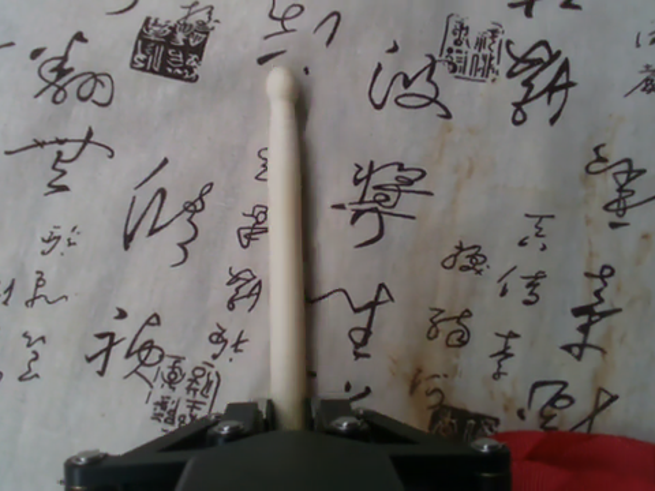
Compute the depth of the point at (351, 122) in camera coordinates. (Unit: cm) A rough figure will do. Just the number.
28
What's the z-distance of the point at (408, 235) from the camera (cm)? A rough figure will do. Just the number.
28
what depth is the point at (277, 293) at
(Unit: cm) A rough figure will do. Just the number.
26
How long would a straight line from the point at (351, 122) to the point at (45, 38) be (cm)? A rough figure will do. Just the number.
15
How far is the point at (225, 293) from me, looking through this camera (cm)? A rough figure will do. Just the number.
27
Does the point at (637, 190) sit beyond the 10 cm mark from the camera? Answer yes or no.
Yes
